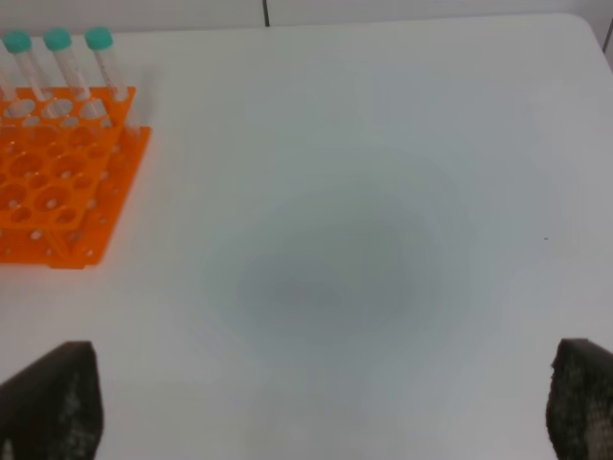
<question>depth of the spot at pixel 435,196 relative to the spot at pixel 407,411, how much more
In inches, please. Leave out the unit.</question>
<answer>4.7</answer>
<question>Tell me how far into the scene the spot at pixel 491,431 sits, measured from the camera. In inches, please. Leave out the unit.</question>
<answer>14.2</answer>
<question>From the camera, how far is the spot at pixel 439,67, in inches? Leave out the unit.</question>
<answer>24.0</answer>
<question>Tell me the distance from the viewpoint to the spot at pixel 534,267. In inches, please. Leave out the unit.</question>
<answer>17.3</answer>
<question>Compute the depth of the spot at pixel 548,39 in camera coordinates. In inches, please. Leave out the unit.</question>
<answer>24.8</answer>
